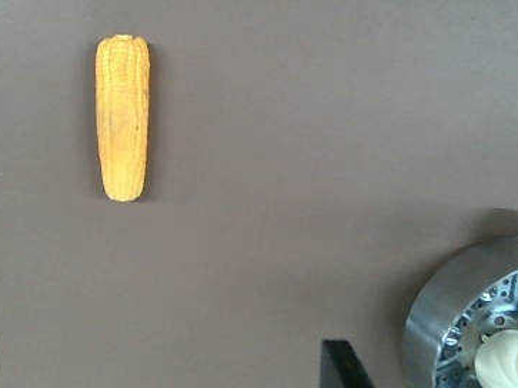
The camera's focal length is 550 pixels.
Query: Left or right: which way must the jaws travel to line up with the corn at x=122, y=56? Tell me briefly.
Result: The lateral correction needed for the corn at x=122, y=56 is to the left.
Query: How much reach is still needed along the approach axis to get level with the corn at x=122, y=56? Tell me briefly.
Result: Looking down the gripper's axis, the fingertips are behind the corn at x=122, y=56 by 35.4 centimeters.
